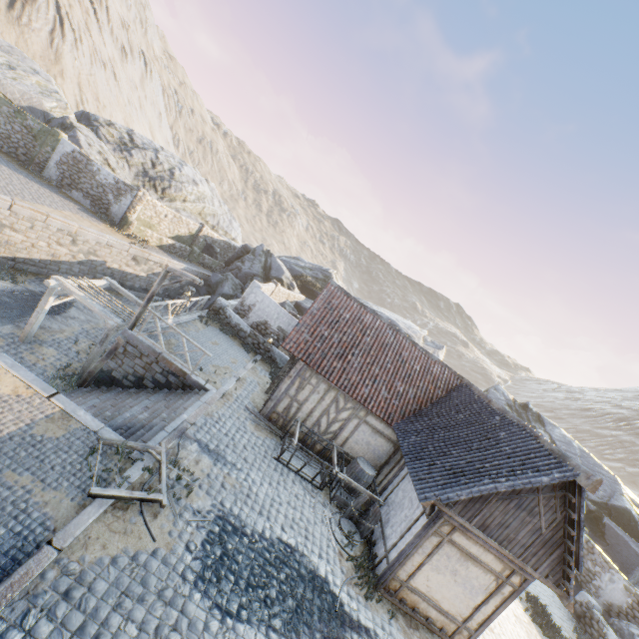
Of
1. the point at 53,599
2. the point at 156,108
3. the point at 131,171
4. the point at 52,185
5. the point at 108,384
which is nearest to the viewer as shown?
the point at 53,599

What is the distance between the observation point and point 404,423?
40.2ft

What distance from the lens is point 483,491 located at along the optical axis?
791cm

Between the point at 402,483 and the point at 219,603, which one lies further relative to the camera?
the point at 402,483

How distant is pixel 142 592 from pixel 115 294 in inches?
795

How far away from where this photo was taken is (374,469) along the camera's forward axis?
12.3 meters

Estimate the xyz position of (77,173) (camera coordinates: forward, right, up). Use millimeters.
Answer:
(21750, -16482, 9957)

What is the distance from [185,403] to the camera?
10852 millimetres

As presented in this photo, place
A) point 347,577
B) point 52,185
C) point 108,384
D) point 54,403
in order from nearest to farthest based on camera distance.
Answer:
point 54,403
point 347,577
point 108,384
point 52,185

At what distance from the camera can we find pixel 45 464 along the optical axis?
628 cm

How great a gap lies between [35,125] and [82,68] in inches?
1446

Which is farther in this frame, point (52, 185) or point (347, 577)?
point (52, 185)

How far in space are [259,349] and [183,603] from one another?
13397mm

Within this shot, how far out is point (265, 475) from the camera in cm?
1002

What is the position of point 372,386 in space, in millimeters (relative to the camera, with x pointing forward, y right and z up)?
(12867, 2151, -2714)

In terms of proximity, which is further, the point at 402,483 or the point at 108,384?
the point at 108,384

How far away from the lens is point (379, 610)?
8.34 meters

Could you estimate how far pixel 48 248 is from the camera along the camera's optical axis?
17.5m

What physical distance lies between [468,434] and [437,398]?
3308 millimetres

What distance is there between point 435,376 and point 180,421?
10.6m

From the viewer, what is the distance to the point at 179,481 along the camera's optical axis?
7852 mm

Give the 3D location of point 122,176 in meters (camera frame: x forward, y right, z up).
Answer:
(26.14, -16.13, 11.72)

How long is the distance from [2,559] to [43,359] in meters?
10.5
